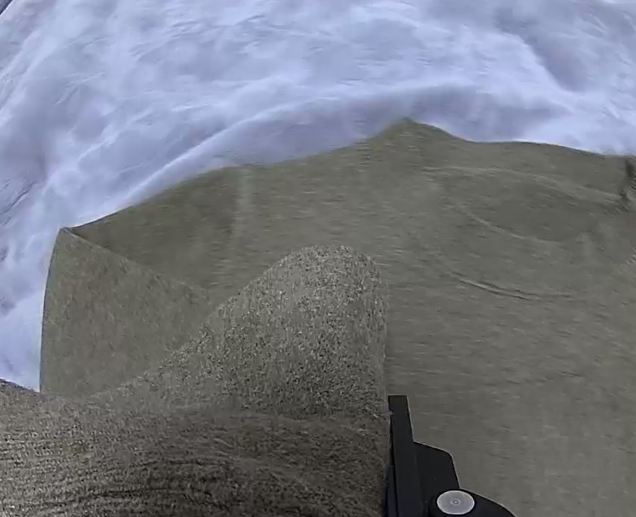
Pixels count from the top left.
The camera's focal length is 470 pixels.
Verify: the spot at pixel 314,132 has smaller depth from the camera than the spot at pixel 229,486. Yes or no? no
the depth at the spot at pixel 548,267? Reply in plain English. Somewhere near 21.6cm.
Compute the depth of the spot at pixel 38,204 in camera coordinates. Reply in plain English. Maybe 30.8cm.
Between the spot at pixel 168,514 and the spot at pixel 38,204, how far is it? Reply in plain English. About 30.9cm apart.
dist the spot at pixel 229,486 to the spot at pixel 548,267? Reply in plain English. 19.7cm or so.
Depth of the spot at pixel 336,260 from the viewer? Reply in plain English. Its depth is about 15.6cm.
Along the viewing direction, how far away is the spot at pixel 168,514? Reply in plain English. Maybe 7.8cm.
